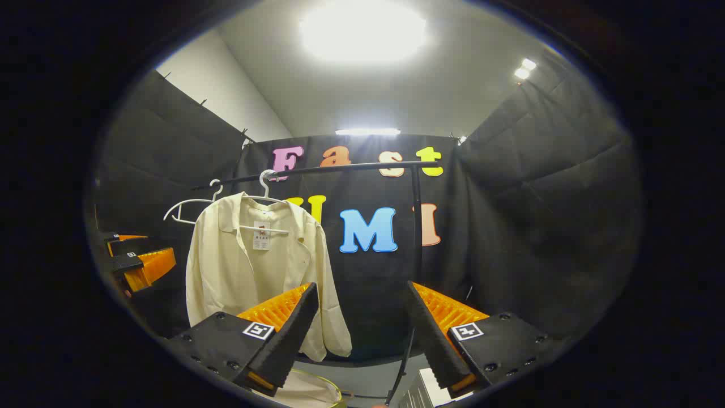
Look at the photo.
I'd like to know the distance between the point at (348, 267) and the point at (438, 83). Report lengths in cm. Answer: 234.8
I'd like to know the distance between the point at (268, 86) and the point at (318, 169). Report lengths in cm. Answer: 230.9
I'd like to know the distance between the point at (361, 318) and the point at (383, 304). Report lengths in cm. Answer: 16.4
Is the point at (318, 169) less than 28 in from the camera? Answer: Yes.
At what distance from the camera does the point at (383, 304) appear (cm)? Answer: 90.5
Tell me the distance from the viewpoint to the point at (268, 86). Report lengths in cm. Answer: 157.6
